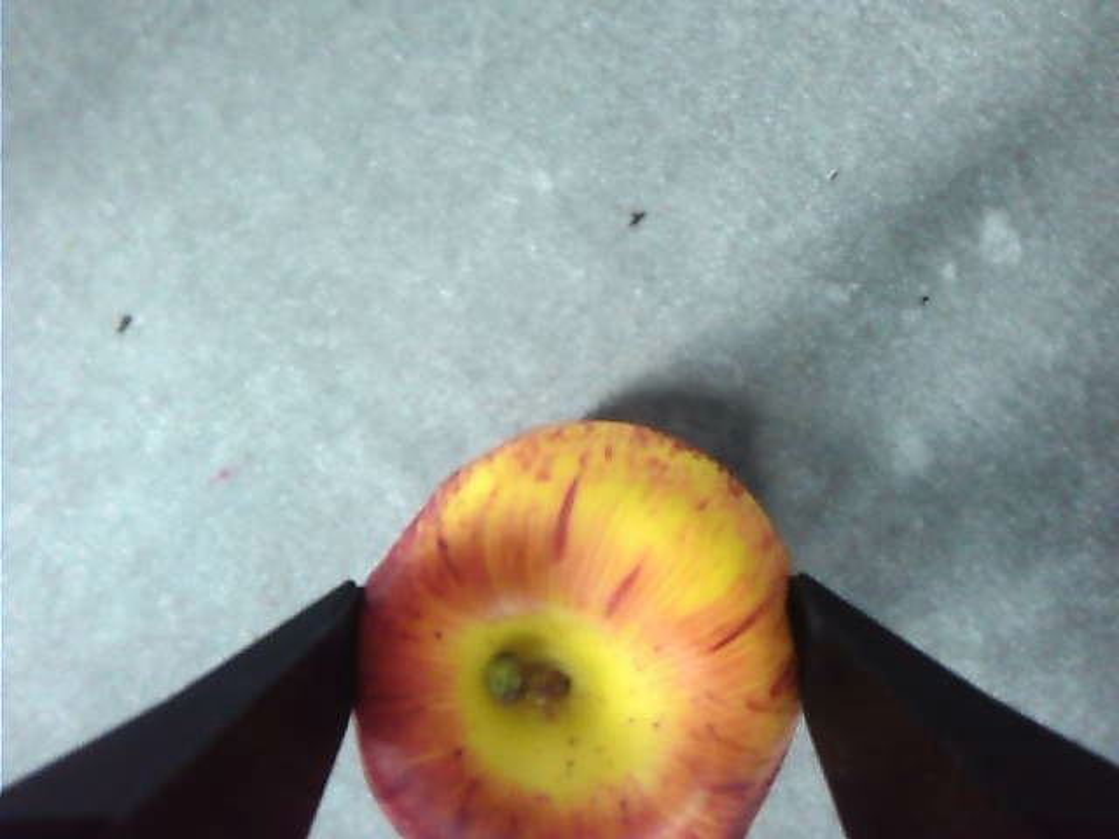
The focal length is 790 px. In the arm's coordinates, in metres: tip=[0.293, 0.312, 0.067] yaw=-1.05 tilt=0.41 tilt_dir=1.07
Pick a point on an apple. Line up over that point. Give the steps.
Apple: at (577, 668)
Where the gripper would land: (579, 606)
Gap right in the image ≈ 0.003 m
Gap up in the image ≈ -0.002 m
Image right, in the arm's axes = (cos(yaw), sin(yaw)) = (cos(-1.05), sin(-1.05)) = (0.498, -0.867)
Image up, in the arm's axes = (-sin(yaw), cos(yaw)) = (0.867, 0.498)
Move = gap right × image right + gap up × image up = 0.003 × (0.498, -0.867) + (-0.002) × (0.867, 0.498) = (0.000, -0.004) m
Target = tip + move = (0.293, 0.312) + (0.000, -0.004) = (0.293, 0.308) m
Length of the move = √(0.000² + (-0.004)²) = 0.004 m
Lined up already (within 0.02 m)? 0.004 < 0.02, so yes
